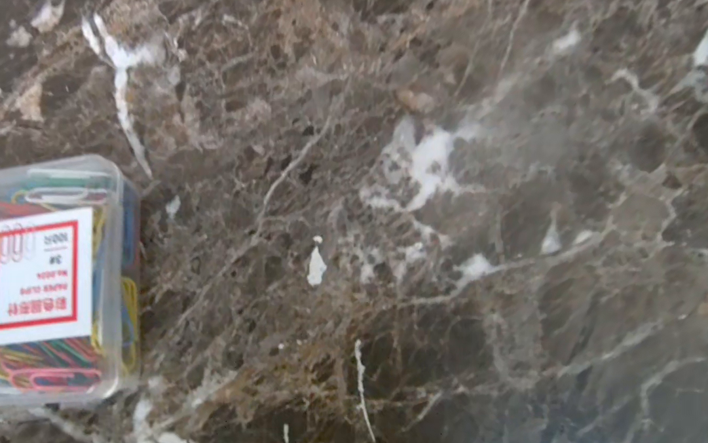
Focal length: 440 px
how far away is the spot at (398, 263) from the camera in this shot
A: 11.2 inches B: 5.5 inches C: 7.8 inches
B: 5.5 inches
what depth is the spot at (86, 417) at
A: 10.1 inches B: 5.2 inches C: 2.7 inches D: 1.4 inches
B: 5.2 inches
How far off is the spot at (50, 390) from whoever took this picture?
A: 8.8 inches B: 32.0 inches C: 16.8 inches D: 4.7 inches
D: 4.7 inches
Camera-wise, the spot at (701, 320) or the spot at (153, 90), which is closer?
A: the spot at (701, 320) B: the spot at (153, 90)
A: the spot at (701, 320)
Depth reading at the spot at (105, 303)?
A: 9.7 inches B: 2.3 inches C: 4.7 inches D: 19.9 inches
C: 4.7 inches
How far from the spot at (398, 263) is the spot at (50, 390)?
A: 8.4 inches B: 2.3 inches C: 4.4 inches D: 1.2 inches
C: 4.4 inches
Say the depth of the spot at (134, 75).
A: 4.2 inches B: 6.4 inches
B: 6.4 inches
I want to know how far the spot at (701, 320) is from the spot at (153, 90).
A: 3.7 inches B: 7.3 inches
B: 7.3 inches
